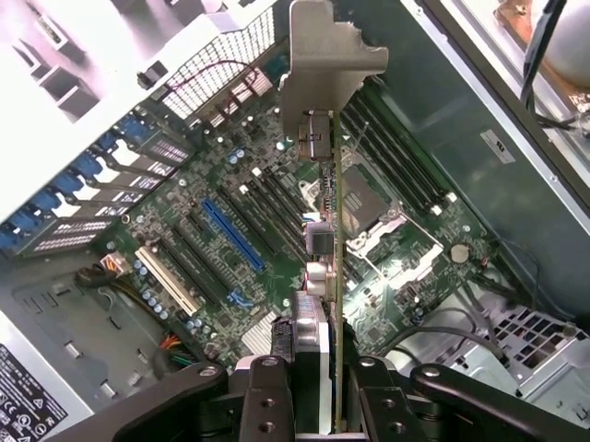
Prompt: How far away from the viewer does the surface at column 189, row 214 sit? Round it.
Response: Approx. 37 centimetres.

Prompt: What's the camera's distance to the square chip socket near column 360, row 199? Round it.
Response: Approx. 38 centimetres.

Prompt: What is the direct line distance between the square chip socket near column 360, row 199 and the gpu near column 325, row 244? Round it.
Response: Approx. 24 centimetres.

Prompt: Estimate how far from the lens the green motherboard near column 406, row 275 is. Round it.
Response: Approx. 33 centimetres.

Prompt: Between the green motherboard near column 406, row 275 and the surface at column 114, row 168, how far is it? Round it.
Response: Approx. 26 centimetres.

